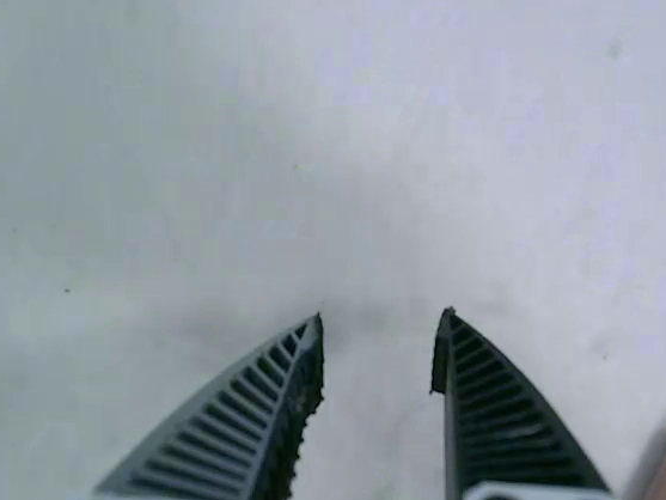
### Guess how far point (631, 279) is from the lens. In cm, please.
Maybe 15.5 cm.

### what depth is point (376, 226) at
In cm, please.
Maybe 14.6 cm.

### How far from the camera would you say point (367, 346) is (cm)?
About 14.6 cm.

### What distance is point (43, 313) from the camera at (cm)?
It's roughly 13.8 cm from the lens.

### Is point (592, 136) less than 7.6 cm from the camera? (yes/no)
no

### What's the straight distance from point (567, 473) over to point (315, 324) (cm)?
About 6.1 cm, straight-line.

